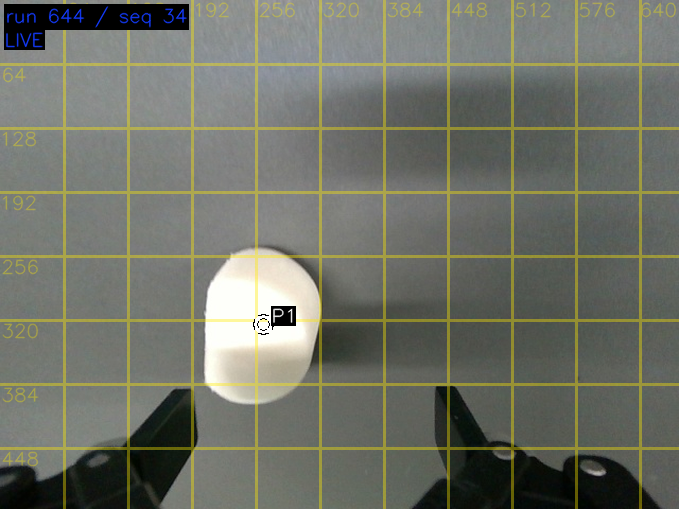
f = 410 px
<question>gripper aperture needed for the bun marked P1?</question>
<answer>About 45 millimeters.</answer>
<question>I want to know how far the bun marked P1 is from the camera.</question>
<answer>About 158 millimeters.</answer>
